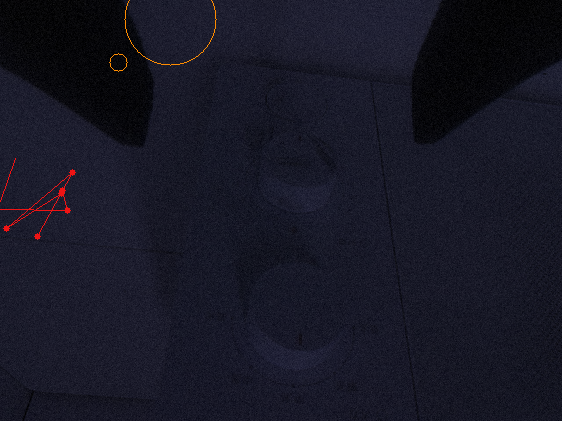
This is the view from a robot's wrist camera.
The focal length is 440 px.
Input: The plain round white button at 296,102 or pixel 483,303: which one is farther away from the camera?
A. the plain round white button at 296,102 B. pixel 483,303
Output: A. the plain round white button at 296,102
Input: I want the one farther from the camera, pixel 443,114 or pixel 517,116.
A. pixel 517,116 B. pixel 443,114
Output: A. pixel 517,116
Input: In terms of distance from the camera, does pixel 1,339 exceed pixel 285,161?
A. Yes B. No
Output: A. Yes
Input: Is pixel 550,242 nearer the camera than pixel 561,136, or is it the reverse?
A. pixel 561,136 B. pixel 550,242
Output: B. pixel 550,242
